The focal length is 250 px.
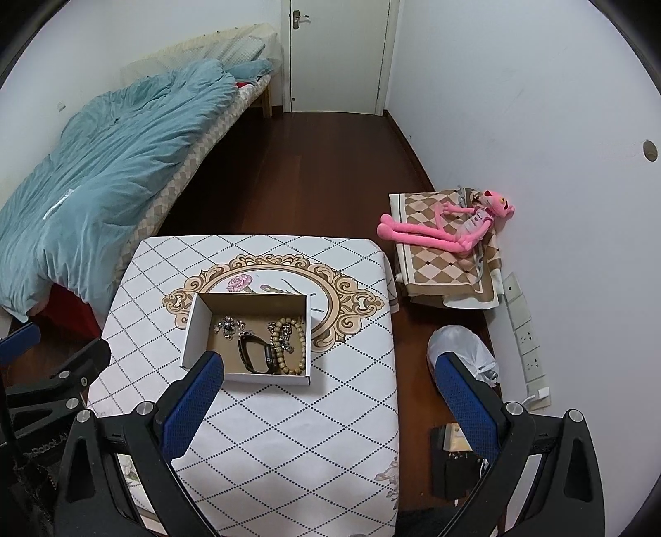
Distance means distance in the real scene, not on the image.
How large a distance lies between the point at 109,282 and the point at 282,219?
0.872m

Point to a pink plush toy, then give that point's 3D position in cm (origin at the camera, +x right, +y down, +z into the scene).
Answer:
(475, 222), at (49.5, -19.8, 74.4)

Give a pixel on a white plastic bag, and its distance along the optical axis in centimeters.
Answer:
(467, 351), 70.0 centimeters

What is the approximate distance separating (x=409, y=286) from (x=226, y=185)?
1.166 meters

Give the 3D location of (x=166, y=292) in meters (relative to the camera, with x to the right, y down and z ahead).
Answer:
(-0.325, 0.024, 0.435)

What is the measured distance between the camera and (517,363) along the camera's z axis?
24.49 inches

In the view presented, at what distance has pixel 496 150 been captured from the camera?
687 mm

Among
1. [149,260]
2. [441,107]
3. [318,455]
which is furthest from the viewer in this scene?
[441,107]

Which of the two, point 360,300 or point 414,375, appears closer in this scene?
point 360,300

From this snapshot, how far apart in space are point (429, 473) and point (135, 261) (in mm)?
1042

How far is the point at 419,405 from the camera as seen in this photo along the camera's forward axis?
744 mm

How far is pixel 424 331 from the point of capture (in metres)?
0.892

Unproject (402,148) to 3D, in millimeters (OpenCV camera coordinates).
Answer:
(554, -998, 1687)

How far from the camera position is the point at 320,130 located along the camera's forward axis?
1778 millimetres

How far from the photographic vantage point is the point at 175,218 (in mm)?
1168

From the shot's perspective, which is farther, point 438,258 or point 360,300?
point 438,258

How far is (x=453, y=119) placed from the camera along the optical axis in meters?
0.940

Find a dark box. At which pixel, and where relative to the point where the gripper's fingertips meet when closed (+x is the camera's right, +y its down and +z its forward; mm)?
(450, 459), offset (392, 538, 471)

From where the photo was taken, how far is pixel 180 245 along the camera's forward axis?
0.502 metres

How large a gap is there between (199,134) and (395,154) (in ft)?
4.416
